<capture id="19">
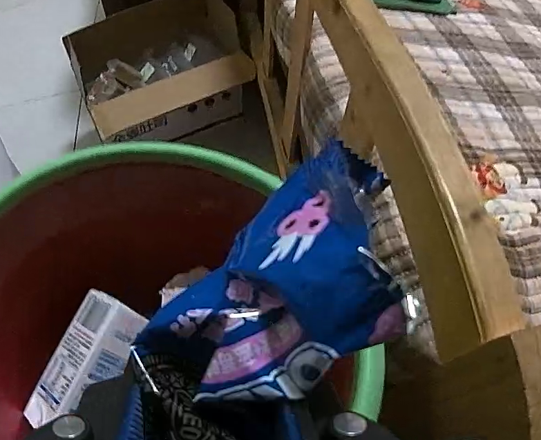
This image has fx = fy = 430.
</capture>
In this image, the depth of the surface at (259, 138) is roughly 86 cm.
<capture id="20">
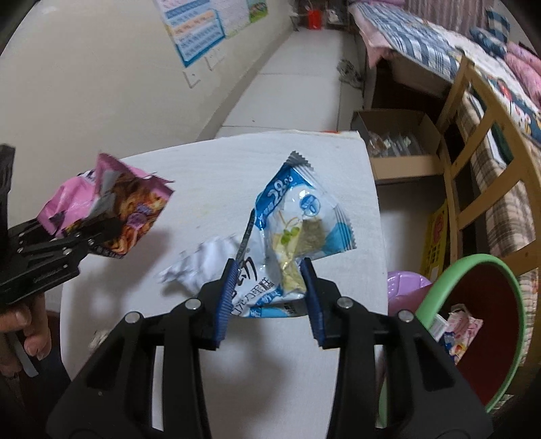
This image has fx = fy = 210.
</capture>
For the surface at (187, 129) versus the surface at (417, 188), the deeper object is the surface at (187, 129).
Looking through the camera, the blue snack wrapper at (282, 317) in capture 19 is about 9 cm away.
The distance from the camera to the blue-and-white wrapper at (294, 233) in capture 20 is 10 cm.
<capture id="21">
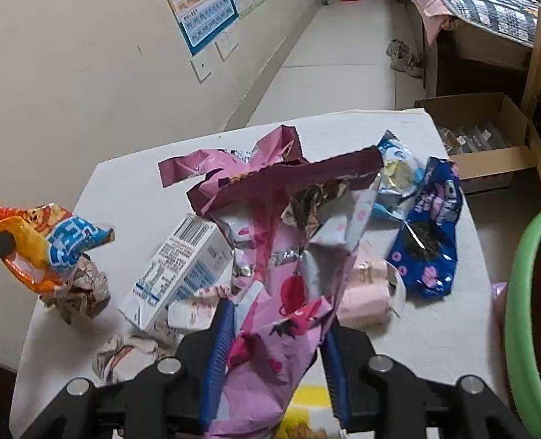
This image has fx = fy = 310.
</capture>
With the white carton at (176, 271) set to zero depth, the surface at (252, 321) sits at -14 cm.
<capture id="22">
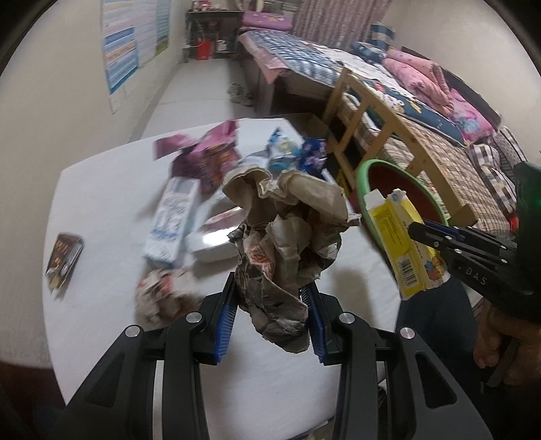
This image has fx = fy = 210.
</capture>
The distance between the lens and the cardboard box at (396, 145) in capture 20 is 61 cm.
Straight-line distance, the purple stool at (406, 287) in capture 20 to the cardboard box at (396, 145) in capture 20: 50 cm.
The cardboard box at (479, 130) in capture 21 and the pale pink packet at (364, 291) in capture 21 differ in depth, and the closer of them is the pale pink packet.
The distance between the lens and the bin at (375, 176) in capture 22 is 41 cm.
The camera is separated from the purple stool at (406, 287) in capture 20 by 36 cm.
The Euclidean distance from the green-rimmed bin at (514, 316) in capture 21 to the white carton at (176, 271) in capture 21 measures 27 cm.
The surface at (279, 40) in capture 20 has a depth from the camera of 145 cm.
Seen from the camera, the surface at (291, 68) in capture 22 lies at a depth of 66 cm.
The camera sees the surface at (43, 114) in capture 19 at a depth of 90 cm.
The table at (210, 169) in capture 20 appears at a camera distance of 28 cm.
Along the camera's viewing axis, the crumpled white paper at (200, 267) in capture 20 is 17 cm out.
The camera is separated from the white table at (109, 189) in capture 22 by 27 cm.
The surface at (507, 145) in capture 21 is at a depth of 65 cm.
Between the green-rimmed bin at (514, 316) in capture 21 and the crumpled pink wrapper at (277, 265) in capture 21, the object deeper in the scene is the green-rimmed bin.
